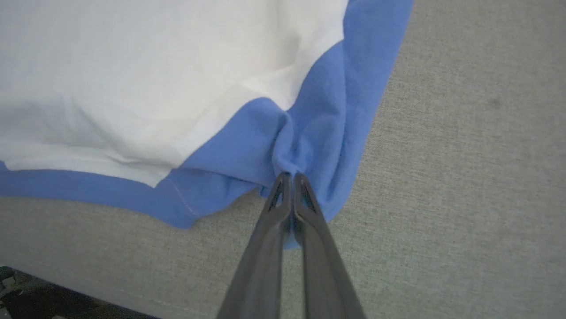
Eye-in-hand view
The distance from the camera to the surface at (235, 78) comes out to 0.137 meters.
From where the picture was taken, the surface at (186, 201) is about 0.121 meters away.
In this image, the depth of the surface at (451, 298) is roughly 0.112 meters.
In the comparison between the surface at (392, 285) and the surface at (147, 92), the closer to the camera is the surface at (392, 285).
